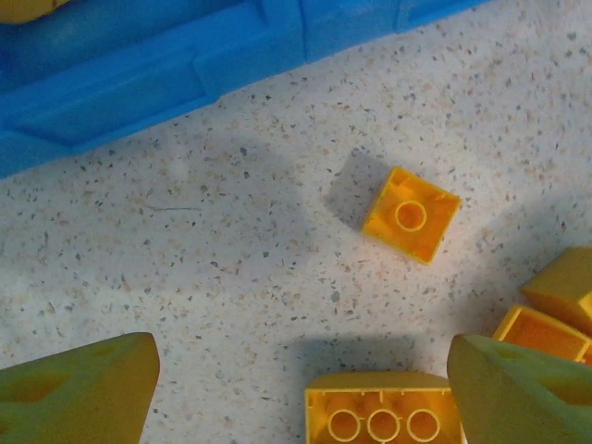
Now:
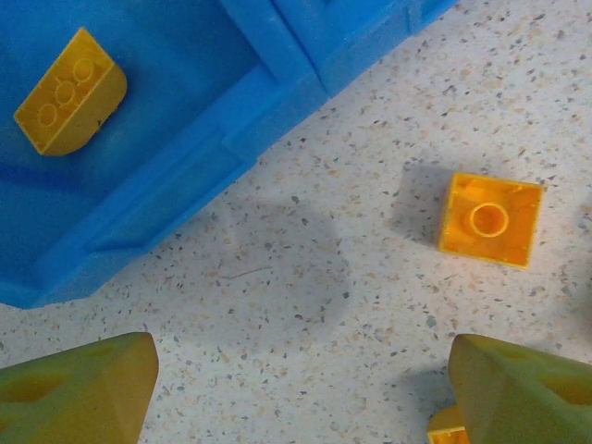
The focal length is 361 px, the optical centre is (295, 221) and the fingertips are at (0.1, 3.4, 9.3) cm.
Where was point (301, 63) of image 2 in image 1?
[293, 13]
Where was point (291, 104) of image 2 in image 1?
[270, 53]
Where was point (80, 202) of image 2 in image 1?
[5, 81]
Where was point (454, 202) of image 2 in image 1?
[386, 192]
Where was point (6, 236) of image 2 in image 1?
out of view
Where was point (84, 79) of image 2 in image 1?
out of view
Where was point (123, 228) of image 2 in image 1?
[55, 117]
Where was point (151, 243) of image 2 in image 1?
[81, 147]
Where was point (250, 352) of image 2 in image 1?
[155, 287]
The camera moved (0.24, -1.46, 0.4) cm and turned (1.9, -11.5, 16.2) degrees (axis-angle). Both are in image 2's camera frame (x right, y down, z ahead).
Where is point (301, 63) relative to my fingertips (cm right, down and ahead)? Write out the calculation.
Same point in image 1: (293, 13)
Lens distortion: small
Corrected for the turn = (293, 13) rotated by (-1.9, 11.5, -16.2) degrees = (309, 27)
Shift in y = 27 - 63 = -36 px
Pixels from centre = 27 - 221 = -194 px
Depth = (focal length * move down - pixels from centre * move ahead) / shift = (361 * (-1.46) - (-194) * 0.4) / (-36) = (-527.06 - (-77.6)) / (-36) = -449.46 / (-36) = 12.5 cm
Right of the camera = (x - centre x) * depth / focal length = (301 - 295) * 12.5 / 361 = 0.2 cm
Down from the camera = (y - centre y) * depth / focal length = (63 - 221) * 12.5 / 361 = -5.5 cm
Offset = (right, down, depth) - fingertips = (0.2, -5.5, 12.5) - (0.1, 3.4, 9.3) = (0.1, -8.9, 3.2) cm
Between the fingers? no
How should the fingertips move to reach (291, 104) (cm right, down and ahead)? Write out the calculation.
Same point in image 1: (270, 53)
Lens distortion: small
Corrected for the turn = (270, 53) rotated by (-1.9, 11.5, -16.2) degrees = (298, 71)
Shift in y = 71 - 104 = -33 px
Pixels from centre = 71 - 221 = -150 px
Depth = (focal length * move down - pixels from centre * move ahead) / shift = (361 * (-1.46) - (-150) * 0.4) / (-33) = (-527.06 - (-60)) / (-33) = -467.06 / (-33) = 14.2 cm
Right of the camera = (x - centre x) * depth / focal length = (291 - 295) * 14.2 / 361 = -0.2 cm
Down from the camera = (y - centre y) * depth / focal length = (104 - 221) * 14.2 / 361 = -4.6 cm
Offset = (right, down, depth) - fingertips = (-0.2, -4.6, 14.2) - (0.1, 3.4, 9.3) = (-0.3, -8.0, 4.9) cm
Between the fingers? no
